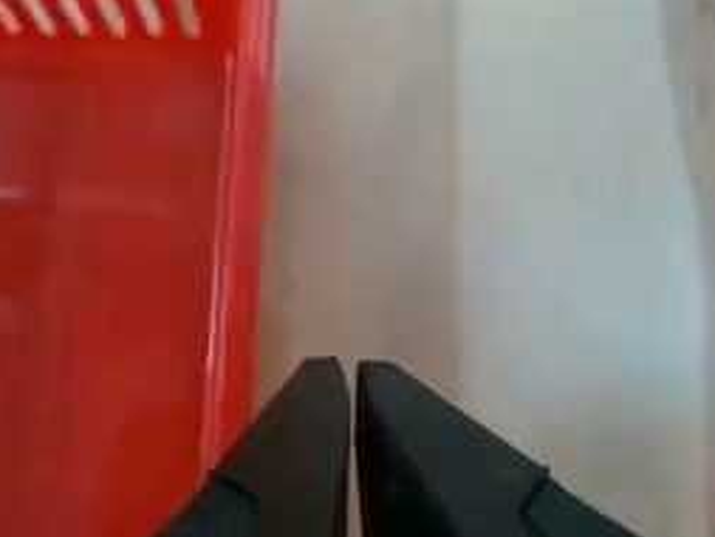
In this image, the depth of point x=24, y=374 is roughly 0.170 m.
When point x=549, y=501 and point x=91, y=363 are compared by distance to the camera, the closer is point x=549, y=501.
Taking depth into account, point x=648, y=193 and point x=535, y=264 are 0.024 m apart.
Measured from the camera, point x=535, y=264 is 0.172 m away.
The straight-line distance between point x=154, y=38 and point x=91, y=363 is 0.062 m.
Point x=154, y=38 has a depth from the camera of 0.166 m.
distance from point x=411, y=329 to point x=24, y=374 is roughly 0.074 m
